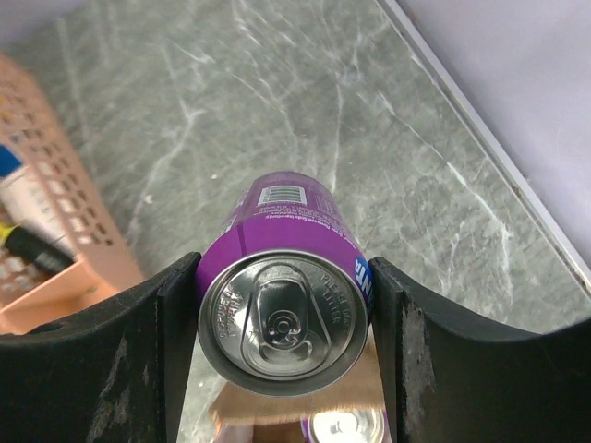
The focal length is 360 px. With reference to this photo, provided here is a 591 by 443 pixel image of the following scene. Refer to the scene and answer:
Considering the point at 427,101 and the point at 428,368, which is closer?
the point at 428,368

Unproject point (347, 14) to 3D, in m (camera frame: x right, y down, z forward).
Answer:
(0.053, -0.238, 0.419)

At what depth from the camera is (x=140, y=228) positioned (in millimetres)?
394

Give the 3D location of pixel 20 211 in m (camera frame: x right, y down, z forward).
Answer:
(-0.281, -0.007, 0.357)

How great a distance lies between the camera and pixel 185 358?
4.53 inches

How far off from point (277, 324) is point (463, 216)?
32.8 cm

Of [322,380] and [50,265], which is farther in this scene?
[50,265]

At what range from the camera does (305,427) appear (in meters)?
0.262

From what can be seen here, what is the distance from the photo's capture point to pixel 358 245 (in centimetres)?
38.5

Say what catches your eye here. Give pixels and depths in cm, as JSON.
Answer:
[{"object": "purple can", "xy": [286, 217], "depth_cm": 12.4}]

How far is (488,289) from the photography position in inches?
14.74

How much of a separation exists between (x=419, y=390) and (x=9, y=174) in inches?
17.20

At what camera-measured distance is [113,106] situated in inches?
16.25

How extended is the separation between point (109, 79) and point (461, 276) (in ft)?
1.476

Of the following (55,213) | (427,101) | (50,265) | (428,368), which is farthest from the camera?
(427,101)

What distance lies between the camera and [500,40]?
352 mm

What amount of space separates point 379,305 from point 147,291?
7.3 centimetres

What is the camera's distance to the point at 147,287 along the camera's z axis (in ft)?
0.338
